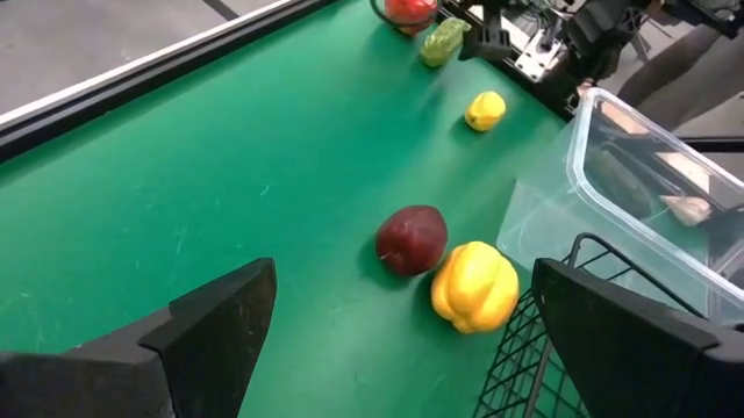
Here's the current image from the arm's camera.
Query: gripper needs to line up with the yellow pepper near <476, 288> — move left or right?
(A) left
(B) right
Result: B
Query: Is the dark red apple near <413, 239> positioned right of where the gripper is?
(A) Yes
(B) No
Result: A
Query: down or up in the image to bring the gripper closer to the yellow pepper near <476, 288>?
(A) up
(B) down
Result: B
